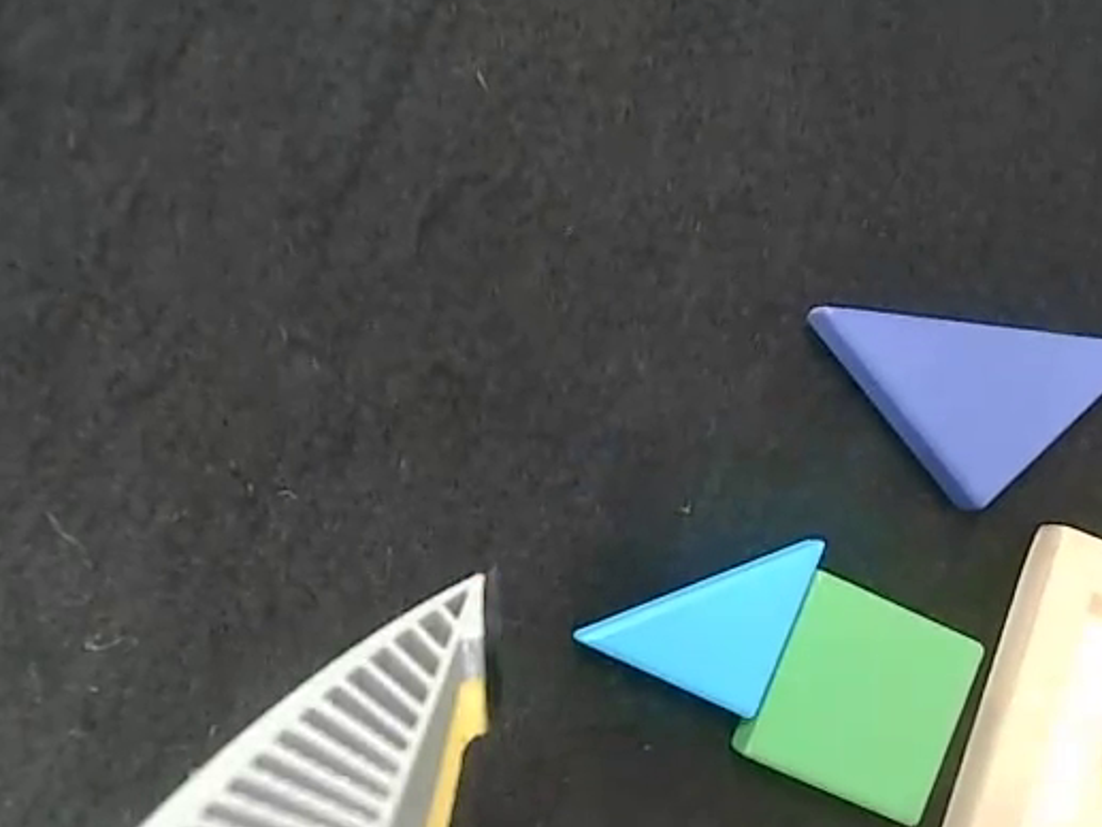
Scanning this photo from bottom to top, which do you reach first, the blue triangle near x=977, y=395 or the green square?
The green square
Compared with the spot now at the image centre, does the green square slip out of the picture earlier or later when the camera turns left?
Earlier
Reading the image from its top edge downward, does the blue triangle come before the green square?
Yes
